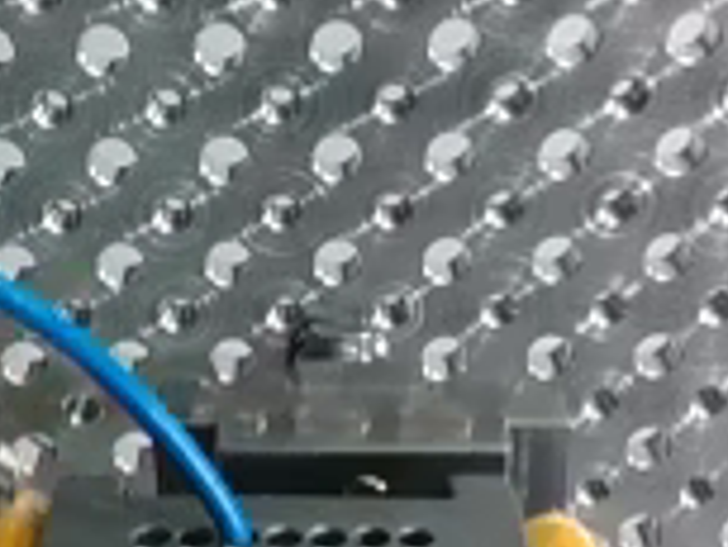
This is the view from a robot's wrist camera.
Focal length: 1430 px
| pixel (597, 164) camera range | 26 centimeters |
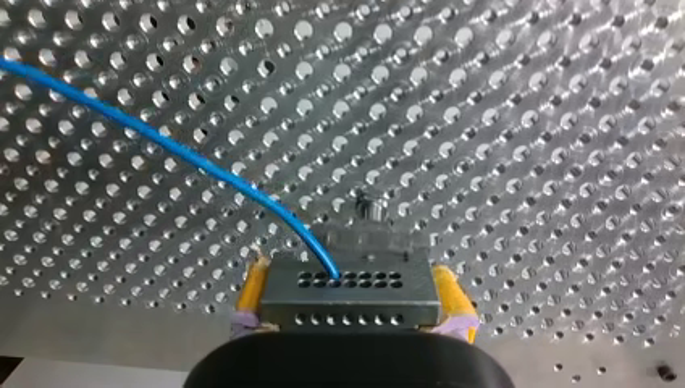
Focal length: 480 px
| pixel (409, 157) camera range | 28 centimeters |
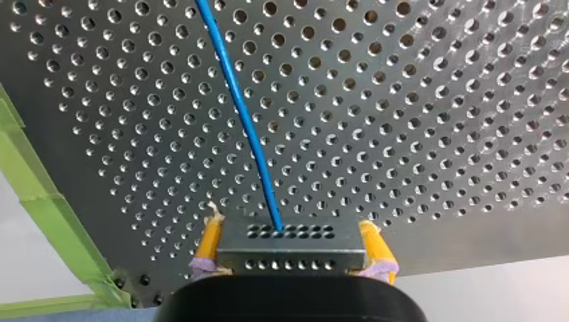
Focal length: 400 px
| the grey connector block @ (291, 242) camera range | 11 centimeters |
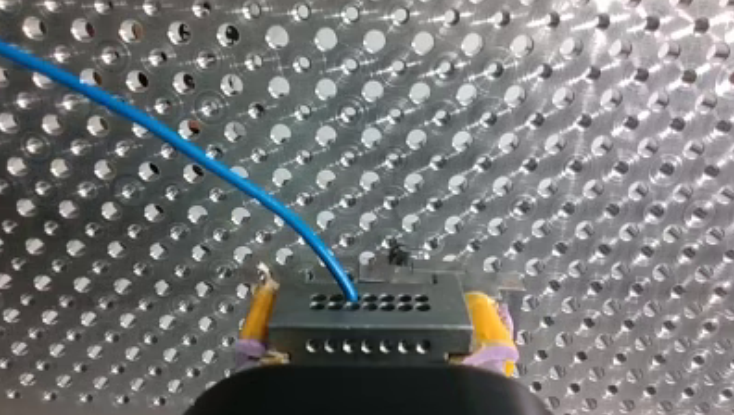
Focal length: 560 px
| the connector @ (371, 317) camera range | 11 centimeters |
